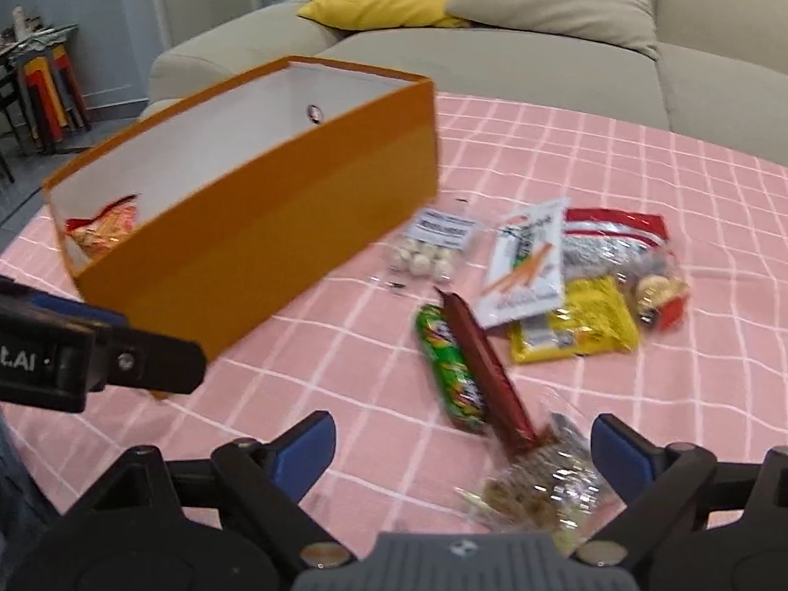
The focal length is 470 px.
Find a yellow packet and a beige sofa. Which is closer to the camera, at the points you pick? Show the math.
Yellow packet: at (575, 324), depth ≈ 29.0 cm
Beige sofa: at (597, 53), depth ≈ 75.2 cm
Depths: 29.0 < 75.2
Closer to the camera: yellow packet
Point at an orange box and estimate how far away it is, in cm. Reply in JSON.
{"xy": [270, 211], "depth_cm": 27.6}
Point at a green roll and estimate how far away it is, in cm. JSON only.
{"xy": [449, 368], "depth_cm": 26.2}
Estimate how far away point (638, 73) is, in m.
0.709
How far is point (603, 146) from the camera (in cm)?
49.0
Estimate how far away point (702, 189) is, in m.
0.432
